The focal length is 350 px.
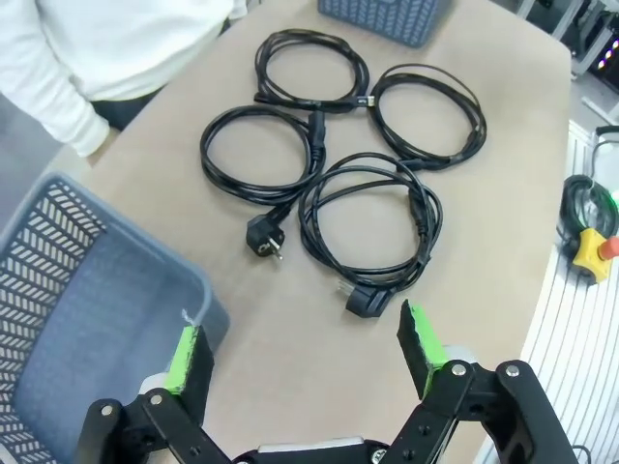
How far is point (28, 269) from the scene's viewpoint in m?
0.286

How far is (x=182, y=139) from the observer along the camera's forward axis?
1.432 ft

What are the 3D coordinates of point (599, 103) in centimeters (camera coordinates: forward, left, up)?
(162.8, -191.3, 88.0)

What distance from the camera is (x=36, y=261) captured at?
29.4cm

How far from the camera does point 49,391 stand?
310 mm

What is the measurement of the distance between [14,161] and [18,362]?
1.882 metres

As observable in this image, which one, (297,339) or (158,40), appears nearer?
(297,339)

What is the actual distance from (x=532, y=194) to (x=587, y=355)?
347mm

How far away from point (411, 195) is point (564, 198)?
1.374 feet

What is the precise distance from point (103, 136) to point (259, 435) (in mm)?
492

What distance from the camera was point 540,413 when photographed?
0.229ft

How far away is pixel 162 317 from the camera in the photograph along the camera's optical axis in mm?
353

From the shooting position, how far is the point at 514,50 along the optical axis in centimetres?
54.0

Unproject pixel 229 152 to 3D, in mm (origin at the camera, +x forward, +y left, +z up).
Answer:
(430, 103, 107)

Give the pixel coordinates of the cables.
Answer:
(367,303)

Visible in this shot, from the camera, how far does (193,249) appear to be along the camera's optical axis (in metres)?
0.383

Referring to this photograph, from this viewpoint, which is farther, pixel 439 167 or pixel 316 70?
pixel 316 70

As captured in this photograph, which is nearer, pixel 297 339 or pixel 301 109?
pixel 297 339
